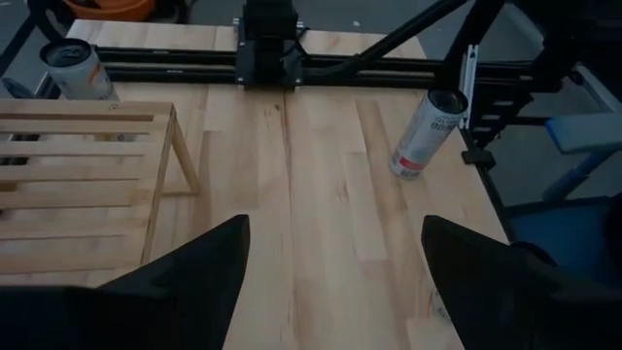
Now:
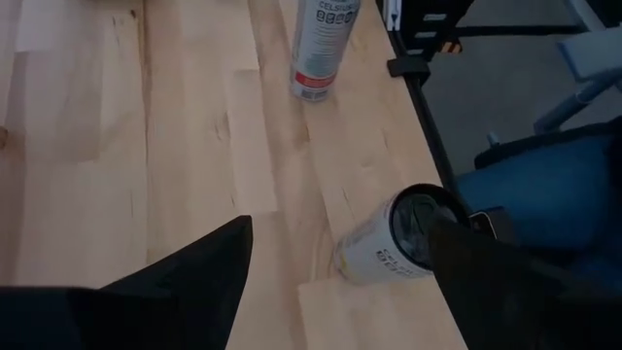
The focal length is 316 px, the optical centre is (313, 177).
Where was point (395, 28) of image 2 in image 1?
[465, 127]
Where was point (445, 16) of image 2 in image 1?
[499, 116]
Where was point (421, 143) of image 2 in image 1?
[493, 216]
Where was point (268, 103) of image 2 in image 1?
[375, 178]
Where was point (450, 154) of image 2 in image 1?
hidden
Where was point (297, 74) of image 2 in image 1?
[402, 159]
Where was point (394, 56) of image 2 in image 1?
[466, 149]
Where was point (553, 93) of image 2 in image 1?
[594, 181]
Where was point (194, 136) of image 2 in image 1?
[323, 198]
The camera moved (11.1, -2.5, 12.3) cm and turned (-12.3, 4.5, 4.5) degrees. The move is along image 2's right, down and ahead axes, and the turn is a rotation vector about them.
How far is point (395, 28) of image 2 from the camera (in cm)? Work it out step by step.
In image 1: (465, 127)
Lens distortion: small
Without the rotation = (465, 127) rotated by (12.3, -4.5, -4.5) degrees = (437, 45)
Parallax in x = 437 - 395 = 42 px
Pixels from centre = 437 - 313 = 124 px
Depth = (focal length × move right - pixels from centre × move ahead) / parallax = (316 × 11.1 - 124 × 12.3) / 42 = (3507.6 - 1525.2) / 42 = 1982.4 / 42 = 47.2 cm
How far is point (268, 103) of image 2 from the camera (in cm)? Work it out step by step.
In image 1: (375, 178)
Lens distortion: small
Without the rotation = (375, 178) rotated by (12.3, -4.5, -4.5) degrees = (348, 106)
Parallax in x = 348 - 268 = 80 px
Pixels from centre = 348 - 313 = 35 px
Depth = (focal length × move right - pixels from centre × move ahead) / parallax = (316 × 11.1 - 35 × 12.3) / 80 = (3507.6 - 430.5) / 80 = 3077.1 / 80 = 38.5 cm
